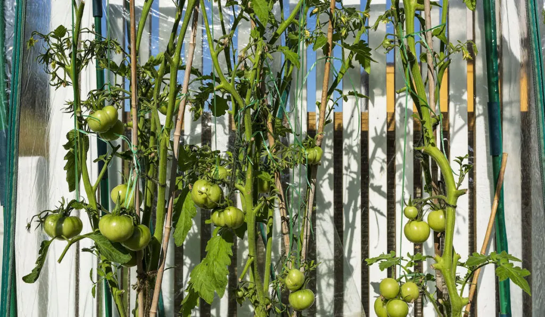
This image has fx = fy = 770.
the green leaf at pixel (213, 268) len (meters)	0.16
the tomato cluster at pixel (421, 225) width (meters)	0.08
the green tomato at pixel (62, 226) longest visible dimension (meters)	0.07
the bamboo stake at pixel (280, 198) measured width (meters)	0.01
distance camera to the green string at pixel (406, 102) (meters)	1.45
